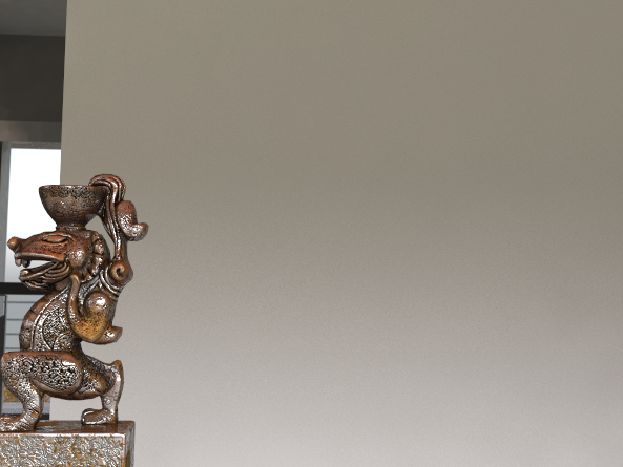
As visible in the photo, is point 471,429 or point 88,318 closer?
point 88,318

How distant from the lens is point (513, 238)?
113 inches

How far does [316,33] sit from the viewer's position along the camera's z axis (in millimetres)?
2854

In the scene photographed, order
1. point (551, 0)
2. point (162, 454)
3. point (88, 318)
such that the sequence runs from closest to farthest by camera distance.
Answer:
1. point (88, 318)
2. point (162, 454)
3. point (551, 0)

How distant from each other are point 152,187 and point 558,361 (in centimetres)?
133

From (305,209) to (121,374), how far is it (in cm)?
169

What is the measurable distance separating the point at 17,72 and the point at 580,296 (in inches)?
72.1

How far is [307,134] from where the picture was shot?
2.82 meters

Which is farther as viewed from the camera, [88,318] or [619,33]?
[619,33]

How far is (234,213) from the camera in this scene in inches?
110

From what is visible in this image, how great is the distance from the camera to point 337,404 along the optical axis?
9.09ft

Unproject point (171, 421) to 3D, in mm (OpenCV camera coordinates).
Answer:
(-406, 545, 2719)

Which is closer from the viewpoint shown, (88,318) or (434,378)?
(88,318)

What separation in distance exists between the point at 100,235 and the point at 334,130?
1.76 m

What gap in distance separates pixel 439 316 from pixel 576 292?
433mm

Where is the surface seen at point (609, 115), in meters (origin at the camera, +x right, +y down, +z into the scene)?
(0.94, -0.37, 2.93)

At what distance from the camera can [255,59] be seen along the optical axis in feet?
9.28

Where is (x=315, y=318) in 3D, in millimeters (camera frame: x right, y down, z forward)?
(12, 253, 2784)

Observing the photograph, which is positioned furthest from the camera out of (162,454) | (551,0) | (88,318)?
(551,0)

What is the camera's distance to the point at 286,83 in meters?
2.83

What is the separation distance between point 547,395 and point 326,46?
126 cm

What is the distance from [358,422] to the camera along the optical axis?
9.10 ft

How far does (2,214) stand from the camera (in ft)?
8.91
